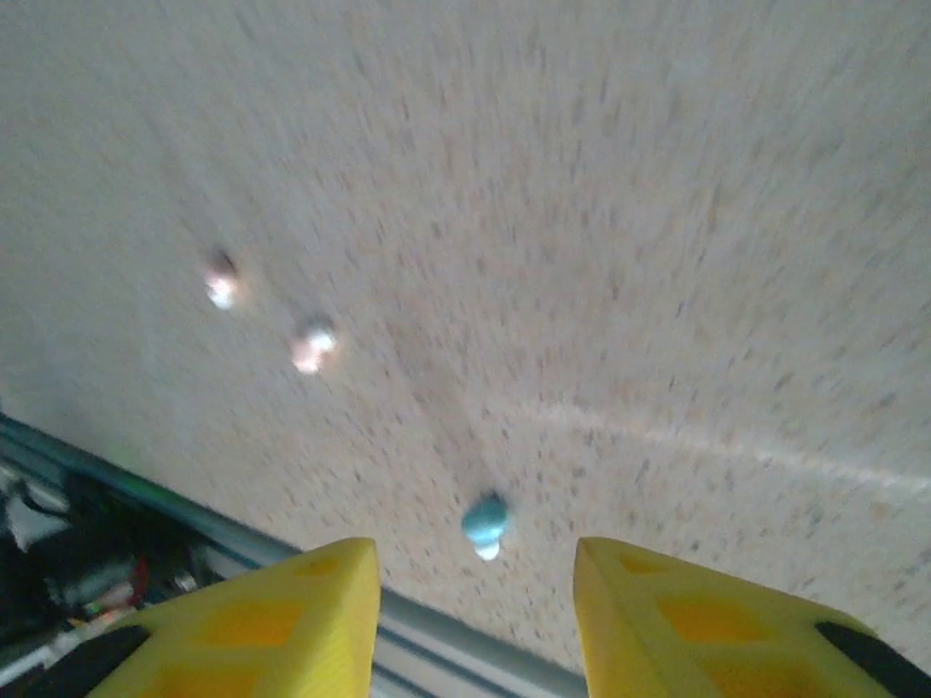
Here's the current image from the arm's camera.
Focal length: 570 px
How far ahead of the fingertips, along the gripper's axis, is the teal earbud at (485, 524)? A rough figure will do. 4 in
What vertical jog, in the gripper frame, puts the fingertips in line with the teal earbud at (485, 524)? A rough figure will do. down: 4 in
